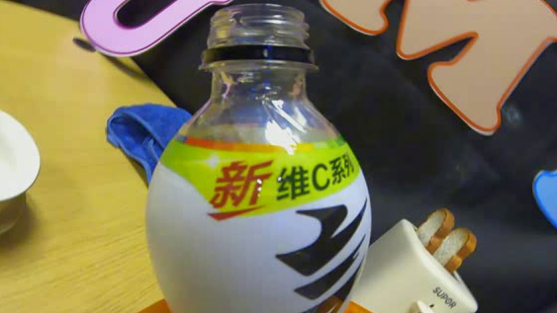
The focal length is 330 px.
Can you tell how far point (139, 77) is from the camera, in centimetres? 58.7 centimetres
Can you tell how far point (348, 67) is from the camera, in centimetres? 50.1 centimetres
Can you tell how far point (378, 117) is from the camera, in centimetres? 50.0 centimetres
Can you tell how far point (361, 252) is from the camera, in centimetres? 7.4 centimetres
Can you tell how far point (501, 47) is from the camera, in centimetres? 41.0 centimetres
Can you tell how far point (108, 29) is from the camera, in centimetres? 55.6 centimetres
